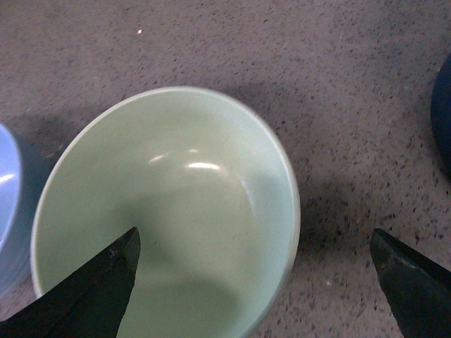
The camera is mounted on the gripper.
Query: Does the part of the blue bowl at (24, 170) lie within pixel columns 0 to width / 2?
Result: yes
Query: Left or right: which direction should I push the blue bowl at (24, 170) to widen its gap from the photo's centre line?
Result: left
